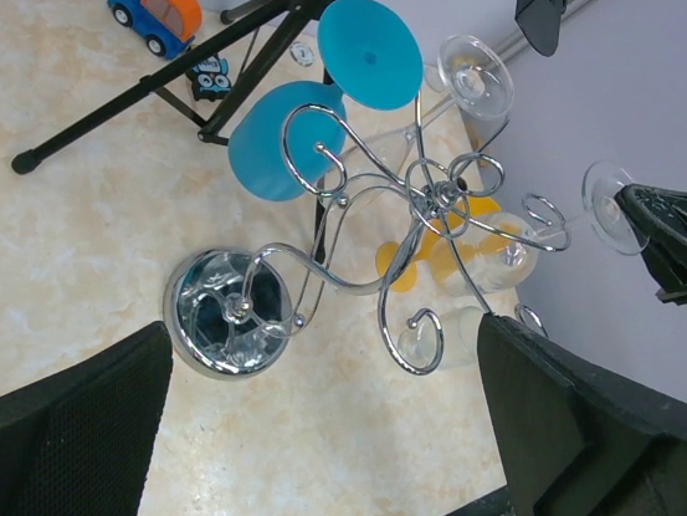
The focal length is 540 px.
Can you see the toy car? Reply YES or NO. YES.
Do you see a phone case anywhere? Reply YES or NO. NO.
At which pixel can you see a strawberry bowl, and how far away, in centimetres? I can't answer that: there isn't a strawberry bowl in the photo.
